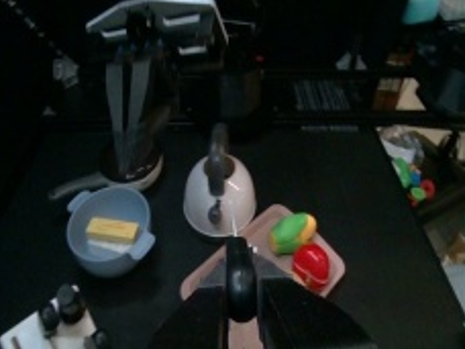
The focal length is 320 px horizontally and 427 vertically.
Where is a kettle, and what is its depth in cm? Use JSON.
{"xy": [219, 196], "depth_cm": 48.6}
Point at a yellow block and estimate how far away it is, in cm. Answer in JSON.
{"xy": [98, 229], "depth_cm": 48.0}
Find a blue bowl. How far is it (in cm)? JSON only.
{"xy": [121, 203], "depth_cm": 51.0}
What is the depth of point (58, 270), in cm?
48.4
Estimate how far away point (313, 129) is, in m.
0.69
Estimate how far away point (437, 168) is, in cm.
87.0
